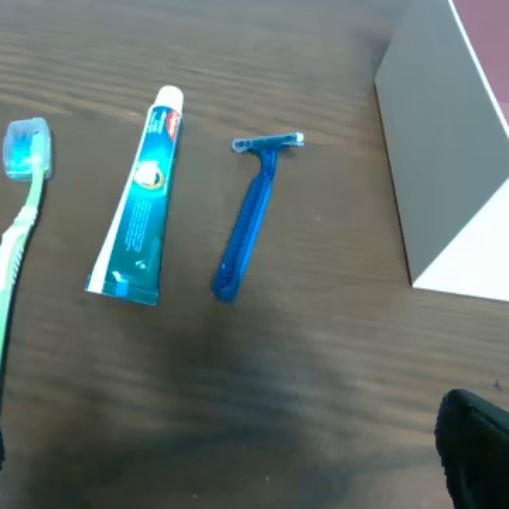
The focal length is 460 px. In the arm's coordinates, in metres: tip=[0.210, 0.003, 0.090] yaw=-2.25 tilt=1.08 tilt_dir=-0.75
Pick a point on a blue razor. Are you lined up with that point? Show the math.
Blue razor: pixel (266, 146)
Where the gripper would land if lowered straight down: (172, 493)
Offset right in the picture ≈ 0.046 m
Offset up in the picture ≈ 0.194 m
Picture right, in the arm's axes = (cos(yaw), sin(yaw)) = (cos(-2.25), sin(-2.25)) = (-0.628, -0.778)
Picture up, in the arm's axes = (-sin(yaw), cos(yaw)) = (0.778, -0.628)
Move = offset right · picture right + offset up · picture up = 0.046 · (-0.628, -0.778) + 0.194 · (0.778, -0.628) = (0.122, -0.158) m
Goal = tip + move = (0.210, 0.003) + (0.122, -0.158) = (0.332, -0.155) m
Distance to move = √(0.122² + (-0.158)²) = 0.200 m
Lined up (within 0.02 m)? 0.200 ≥ 0.02, so no
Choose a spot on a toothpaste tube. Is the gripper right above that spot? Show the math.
Toothpaste tube: pixel (125, 277)
Where the gripper would land if lowered straight down: (172, 493)
Offset right in the picture ≈ -0.029 m
Offset up in the picture ≈ 0.091 m
Picture right, in the arm's axes = (cos(yaw), sin(yaw)) = (cos(-2.25), sin(-2.25)) = (-0.628, -0.778)
Picture up, in the arm's axes = (-sin(yaw), cos(yaw)) = (0.778, -0.628)
Move = offset right · picture right + offset up · picture up = -0.029 · (-0.628, -0.778) + 0.091 · (0.778, -0.628) = (0.089, -0.035) m
Goal = tip + move = (0.210, 0.003) + (0.089, -0.035) = (0.299, -0.032) m
Distance to move = √(0.089² + (-0.035)²) = 0.096 m
Lined up (within 0.02 m)? 0.096 ≥ 0.02, so no
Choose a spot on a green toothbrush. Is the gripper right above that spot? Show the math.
Green toothbrush: pixel (27, 140)
Where the gripper would land if lowered straight down: (172, 493)
Offset right in the picture ≈ -0.092 m
Offset up in the picture ≈ 0.173 m
Picture right, in the arm's axes = (cos(yaw), sin(yaw)) = (cos(-2.25), sin(-2.25)) = (-0.628, -0.778)
Picture up, in the arm's axes = (-sin(yaw), cos(yaw)) = (0.778, -0.628)
Move = offset right · picture right + offset up · picture up = -0.092 · (-0.628, -0.778) + 0.173 · (0.778, -0.628) = (0.192, -0.037) m
Goal = tip + move = (0.210, 0.003) + (0.192, -0.037) = (0.402, -0.034) m
Distance to move = √(0.192² + (-0.037)²) = 0.196 m
Lined up (within 0.02 m)? 0.196 ≥ 0.02, so no
